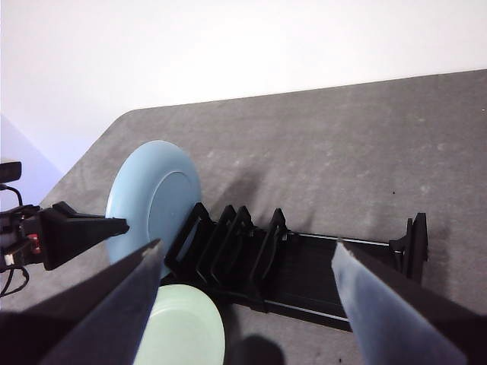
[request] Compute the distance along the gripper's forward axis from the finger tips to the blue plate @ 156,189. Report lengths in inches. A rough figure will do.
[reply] About 10 inches.
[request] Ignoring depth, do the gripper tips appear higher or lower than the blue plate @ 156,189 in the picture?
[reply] Lower.
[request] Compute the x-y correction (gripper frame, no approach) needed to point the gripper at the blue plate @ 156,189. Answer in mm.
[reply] Left 110 millimeters / down 85 millimeters.
